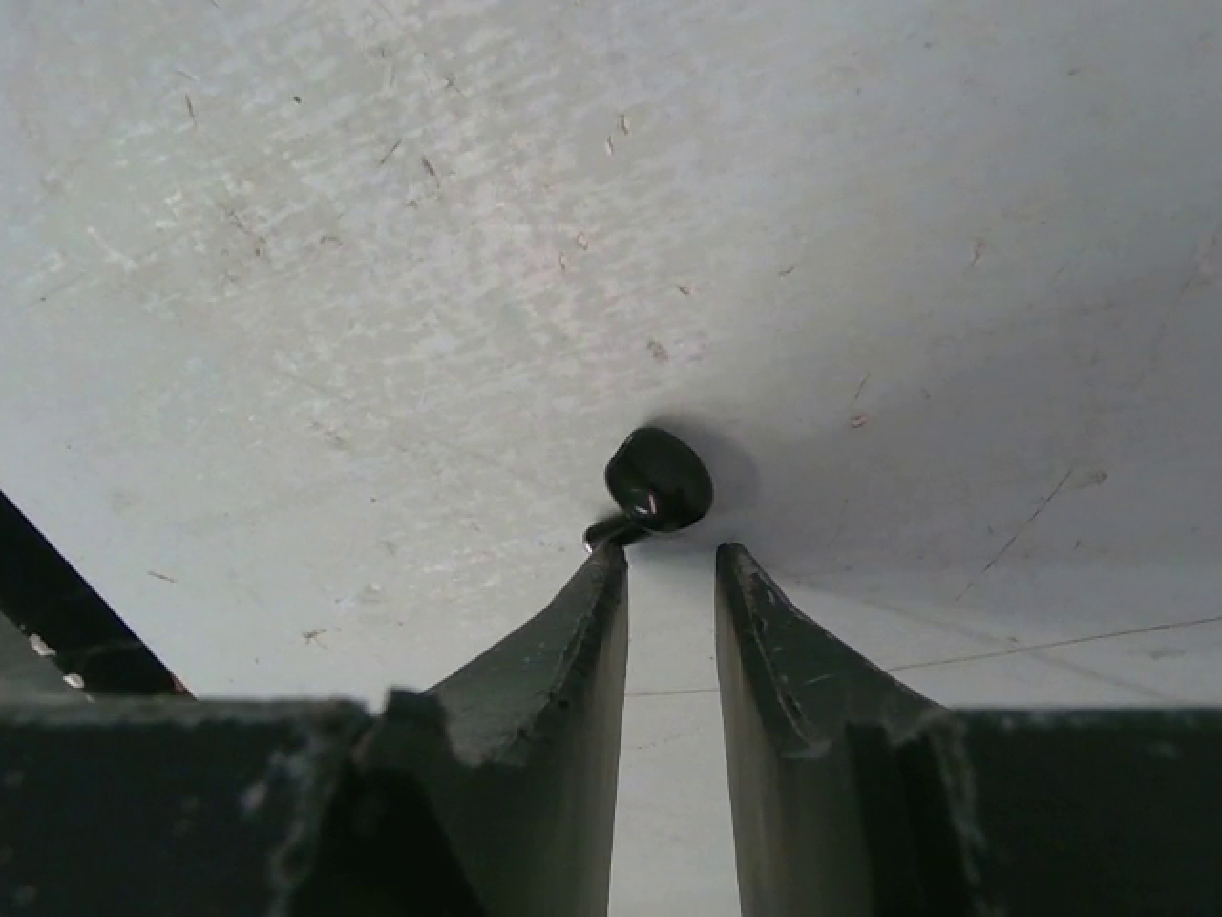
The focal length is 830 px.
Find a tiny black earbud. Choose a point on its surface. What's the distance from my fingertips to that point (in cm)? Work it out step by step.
Where the fingertips would meet: pixel (667, 559), depth ≈ 14.9 cm
Tiny black earbud: pixel (655, 476), depth ≈ 13.6 cm
Ahead = object depth - fingertip depth = 13.6 - 14.9 = -1.3 cm
Right of the fingertips ≈ -0.2 cm
Down from the fingertips ≈ -1.5 cm
Straight-line distance = √(ahead² + right² + down²) = √((-1.3)² + (-0.2)² + (-1.5)²) = 2.0 cm
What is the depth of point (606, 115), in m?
0.112
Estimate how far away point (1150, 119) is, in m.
0.097
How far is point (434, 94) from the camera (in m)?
0.115
